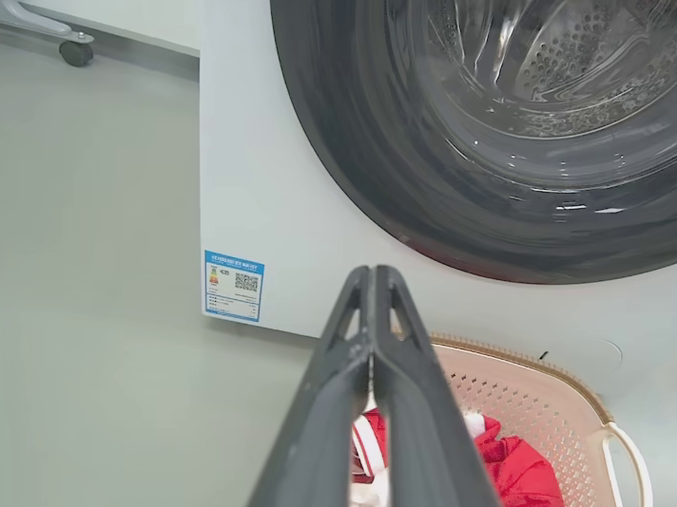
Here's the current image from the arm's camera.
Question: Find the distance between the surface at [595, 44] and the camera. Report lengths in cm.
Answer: Estimated at 37.9 centimeters.

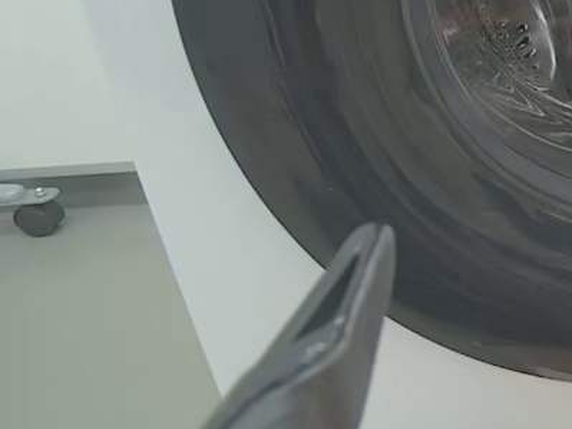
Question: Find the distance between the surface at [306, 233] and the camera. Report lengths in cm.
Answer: Estimated at 39.9 centimeters.

